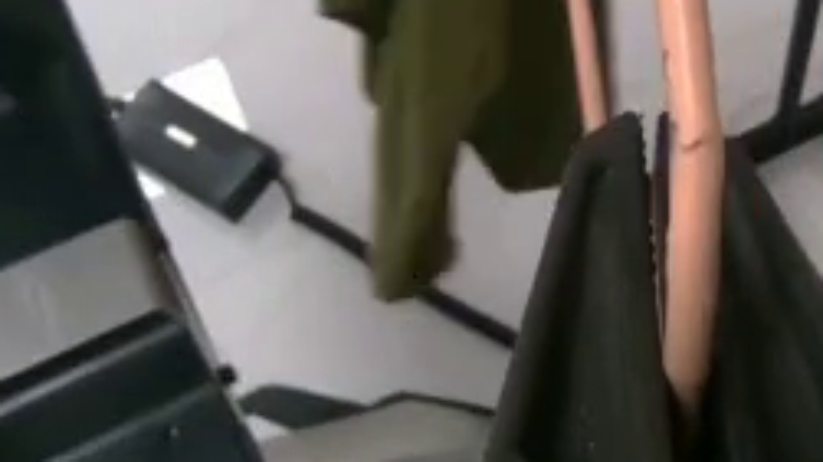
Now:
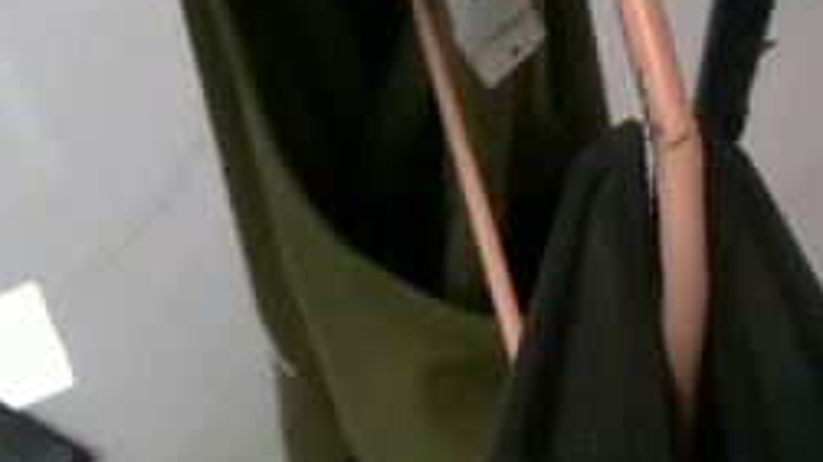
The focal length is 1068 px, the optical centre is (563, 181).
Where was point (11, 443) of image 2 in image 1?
[212, 142]
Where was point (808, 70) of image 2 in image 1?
out of view
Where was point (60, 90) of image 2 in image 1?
out of view
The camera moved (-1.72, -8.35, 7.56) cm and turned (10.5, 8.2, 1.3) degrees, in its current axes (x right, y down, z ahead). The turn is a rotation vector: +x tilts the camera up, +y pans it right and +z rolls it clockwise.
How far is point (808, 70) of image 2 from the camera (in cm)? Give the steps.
In image 1: out of view, so can't triangulate
Depth by eye ≈ 156.2 cm
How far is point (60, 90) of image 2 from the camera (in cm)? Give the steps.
In image 1: out of view, so can't triangulate
Depth by eye ≈ 143.4 cm
